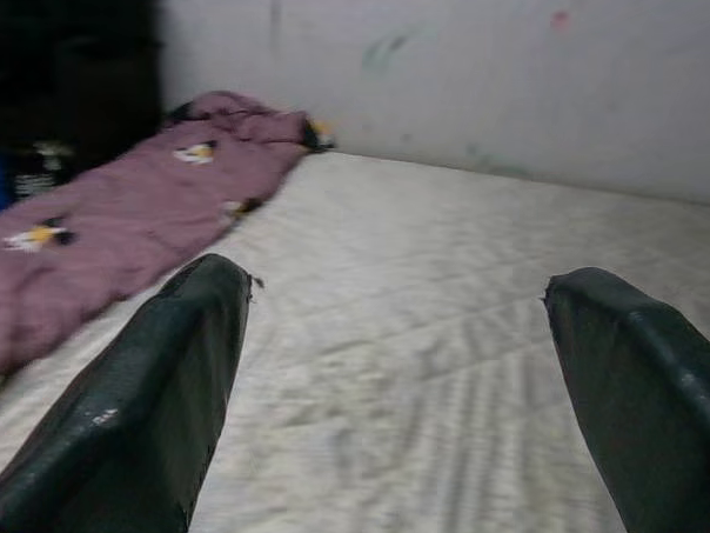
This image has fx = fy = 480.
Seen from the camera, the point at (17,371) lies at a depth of 0.572 m.
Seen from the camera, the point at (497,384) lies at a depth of 0.598 m.
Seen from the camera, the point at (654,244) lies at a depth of 0.962 m.
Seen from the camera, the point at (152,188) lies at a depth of 1.022 m.
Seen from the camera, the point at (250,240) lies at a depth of 0.900 m.
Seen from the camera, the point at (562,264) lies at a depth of 0.868 m.
